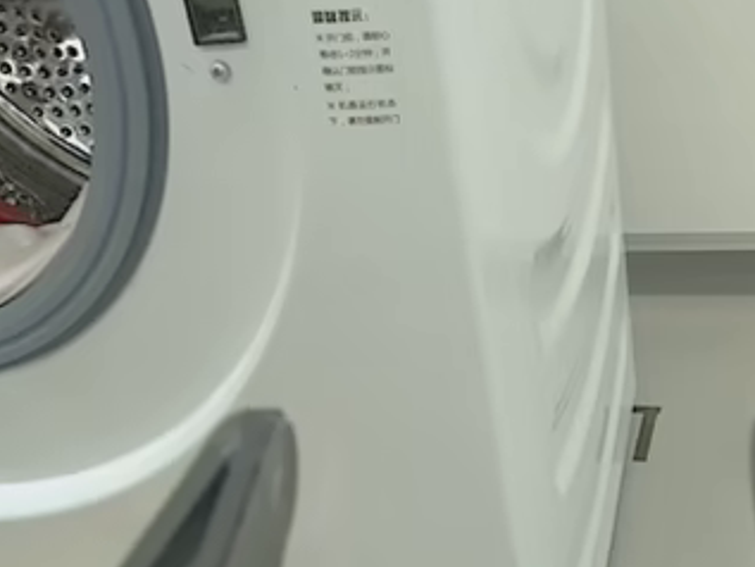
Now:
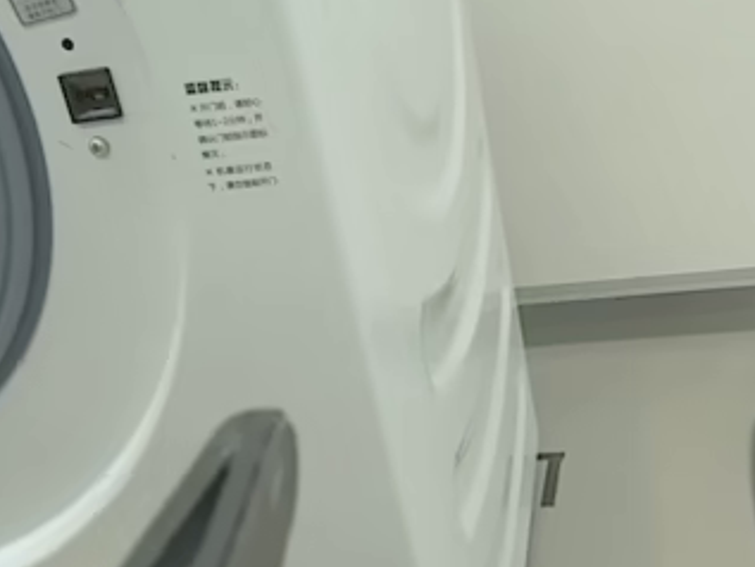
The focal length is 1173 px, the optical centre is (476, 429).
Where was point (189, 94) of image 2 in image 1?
[316, 22]
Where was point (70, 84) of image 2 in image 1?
[195, 4]
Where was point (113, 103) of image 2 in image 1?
[237, 27]
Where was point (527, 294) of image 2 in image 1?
[636, 241]
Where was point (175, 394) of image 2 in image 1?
[281, 327]
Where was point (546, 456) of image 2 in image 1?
[641, 409]
